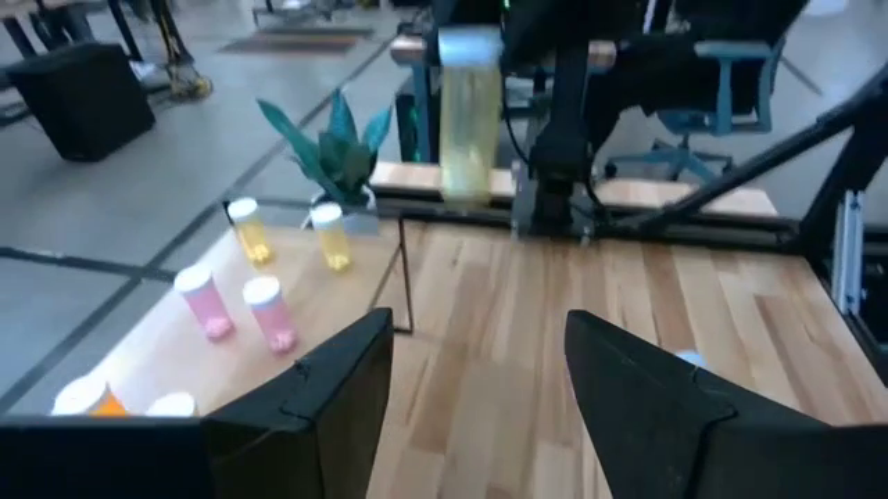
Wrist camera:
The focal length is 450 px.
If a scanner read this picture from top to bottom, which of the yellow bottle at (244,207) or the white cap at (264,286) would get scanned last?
the white cap

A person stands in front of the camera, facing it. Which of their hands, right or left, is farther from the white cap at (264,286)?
left

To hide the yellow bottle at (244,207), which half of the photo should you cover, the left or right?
left

